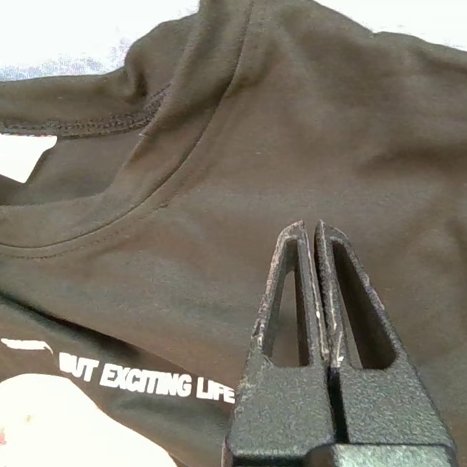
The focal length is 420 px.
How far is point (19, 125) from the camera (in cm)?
17.1
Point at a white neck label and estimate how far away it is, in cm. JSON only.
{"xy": [6, 154], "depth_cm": 17.4}
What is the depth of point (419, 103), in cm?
13.4
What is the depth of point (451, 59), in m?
0.133
